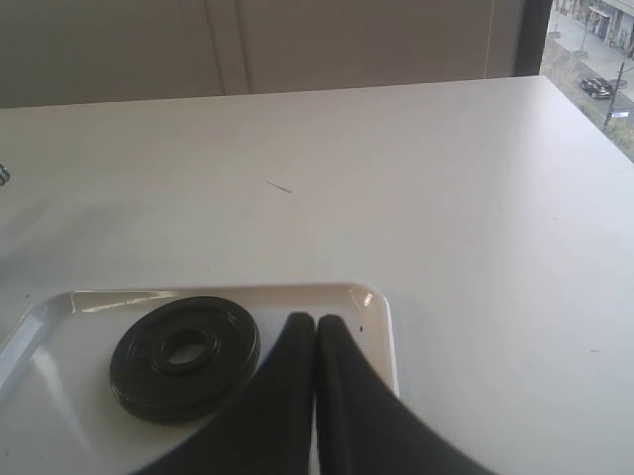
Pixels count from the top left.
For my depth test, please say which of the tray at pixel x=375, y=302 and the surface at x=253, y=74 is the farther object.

the surface at x=253, y=74

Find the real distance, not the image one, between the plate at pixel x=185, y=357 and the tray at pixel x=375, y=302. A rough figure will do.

about 5 inches

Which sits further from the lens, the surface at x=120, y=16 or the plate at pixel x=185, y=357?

the surface at x=120, y=16

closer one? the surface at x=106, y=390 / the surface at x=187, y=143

the surface at x=106, y=390

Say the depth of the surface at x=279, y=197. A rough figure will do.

about 19 inches

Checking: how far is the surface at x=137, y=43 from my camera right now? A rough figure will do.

about 32 inches

